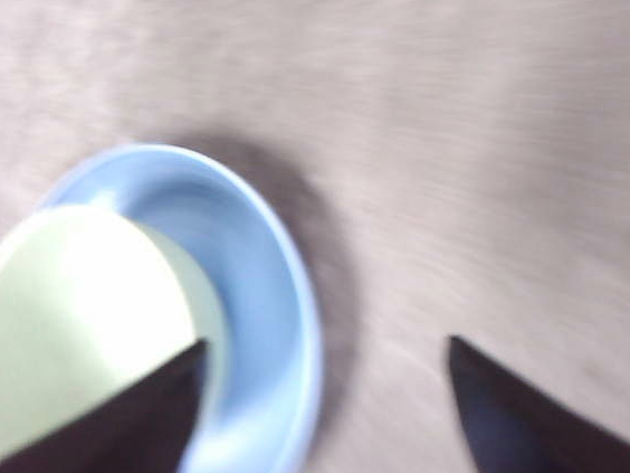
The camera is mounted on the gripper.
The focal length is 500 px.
Q1. I want to know how far the bowl seen at (72, 323) is from the camera. Answer in cm.
A1. It's 26.6 cm away.

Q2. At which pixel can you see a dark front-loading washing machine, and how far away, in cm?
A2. I'd need a view that shows the dark front-loading washing machine, and this one doesn't.

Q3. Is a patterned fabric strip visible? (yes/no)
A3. No

